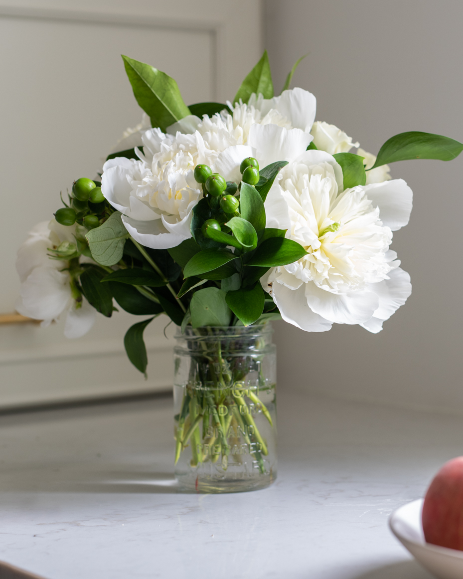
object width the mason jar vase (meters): 0.081
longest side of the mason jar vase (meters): 0.133
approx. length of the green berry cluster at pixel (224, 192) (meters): 0.062
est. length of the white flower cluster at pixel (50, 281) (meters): 0.094
